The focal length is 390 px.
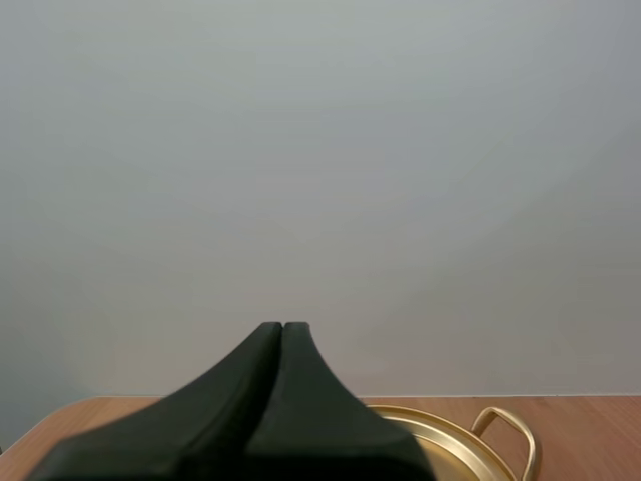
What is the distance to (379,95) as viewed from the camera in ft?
1.184

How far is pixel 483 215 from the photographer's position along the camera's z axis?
38.8 cm

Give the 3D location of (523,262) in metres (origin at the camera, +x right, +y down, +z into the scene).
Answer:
(0.202, 0.023, 0.400)

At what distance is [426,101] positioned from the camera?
0.361 meters

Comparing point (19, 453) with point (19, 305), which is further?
point (19, 305)

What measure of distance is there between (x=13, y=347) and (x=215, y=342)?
0.250 metres

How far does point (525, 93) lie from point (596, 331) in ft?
0.870

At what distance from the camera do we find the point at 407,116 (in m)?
0.365

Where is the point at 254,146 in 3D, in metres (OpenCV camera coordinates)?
(-0.071, -0.090, 0.380)

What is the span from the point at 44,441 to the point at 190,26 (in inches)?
17.52

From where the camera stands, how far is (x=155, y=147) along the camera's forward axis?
1.262ft

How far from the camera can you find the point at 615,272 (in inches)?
15.66

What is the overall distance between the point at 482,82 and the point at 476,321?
243mm

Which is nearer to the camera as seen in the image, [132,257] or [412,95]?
[412,95]

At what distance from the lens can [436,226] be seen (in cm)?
39.4

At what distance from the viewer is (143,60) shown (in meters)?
0.362

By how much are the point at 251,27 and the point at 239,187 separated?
14.8cm

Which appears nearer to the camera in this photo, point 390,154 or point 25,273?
point 390,154

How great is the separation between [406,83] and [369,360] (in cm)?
29.4

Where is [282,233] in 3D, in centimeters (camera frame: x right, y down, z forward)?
(-4.6, -0.6, 40.5)

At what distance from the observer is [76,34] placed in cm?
35.9
